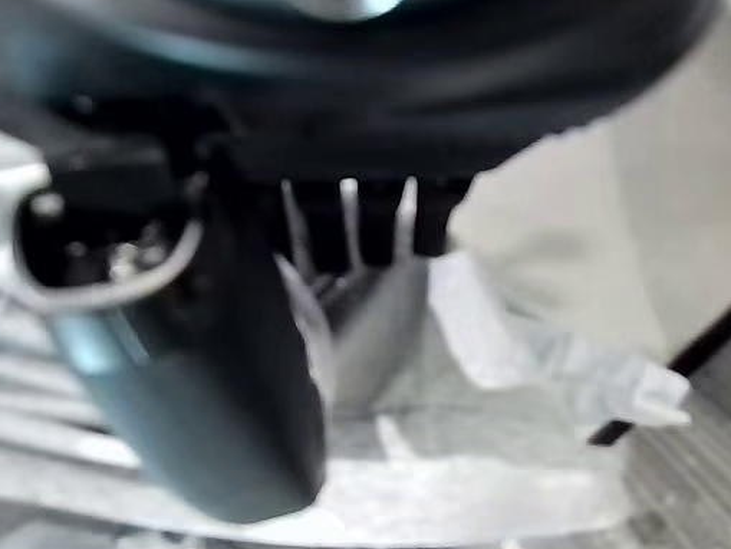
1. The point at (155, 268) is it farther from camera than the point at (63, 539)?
No
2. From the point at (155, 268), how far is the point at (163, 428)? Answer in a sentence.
Between the point at (155, 268) and the point at (163, 428), the distance is 2.6 cm.
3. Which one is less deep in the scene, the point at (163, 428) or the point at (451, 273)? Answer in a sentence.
Of the point at (163, 428) and the point at (451, 273), nearest the camera position is the point at (163, 428).
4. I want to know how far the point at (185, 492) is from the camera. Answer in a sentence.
The point at (185, 492) sits 7.7 cm from the camera.
